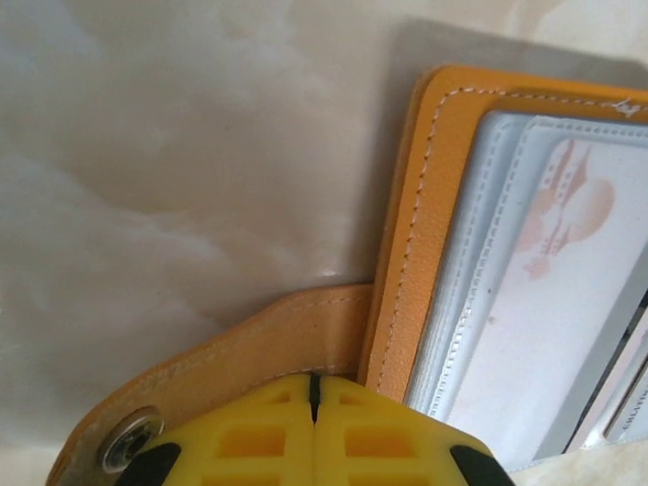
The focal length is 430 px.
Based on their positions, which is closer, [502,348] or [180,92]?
[180,92]

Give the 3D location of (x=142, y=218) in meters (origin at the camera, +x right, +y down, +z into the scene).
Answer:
(-0.028, -0.004, 0.066)

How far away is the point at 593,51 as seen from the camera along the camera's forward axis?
0.272 ft

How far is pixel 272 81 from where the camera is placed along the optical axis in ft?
0.21

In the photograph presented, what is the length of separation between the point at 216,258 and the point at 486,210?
47mm

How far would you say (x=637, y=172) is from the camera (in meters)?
0.08

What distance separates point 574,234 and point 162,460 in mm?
82

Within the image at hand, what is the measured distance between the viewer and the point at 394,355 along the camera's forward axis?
3.38 inches

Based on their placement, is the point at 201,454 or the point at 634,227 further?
the point at 634,227

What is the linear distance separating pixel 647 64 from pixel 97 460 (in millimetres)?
127

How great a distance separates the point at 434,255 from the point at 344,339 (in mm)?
24

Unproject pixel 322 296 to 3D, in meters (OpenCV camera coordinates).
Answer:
(0.000, 0.010, 0.082)

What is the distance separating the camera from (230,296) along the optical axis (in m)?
0.08

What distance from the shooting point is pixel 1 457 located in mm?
75

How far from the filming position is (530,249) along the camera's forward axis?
3.25 inches

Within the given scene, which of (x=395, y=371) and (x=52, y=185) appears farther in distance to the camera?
(x=395, y=371)

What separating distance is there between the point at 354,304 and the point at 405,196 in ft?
0.08

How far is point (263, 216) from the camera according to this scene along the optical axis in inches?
2.88

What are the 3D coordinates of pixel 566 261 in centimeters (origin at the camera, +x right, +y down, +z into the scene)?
(4.8, 0.4, 8.7)

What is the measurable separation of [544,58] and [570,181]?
0.91 inches

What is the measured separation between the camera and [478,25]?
0.07m
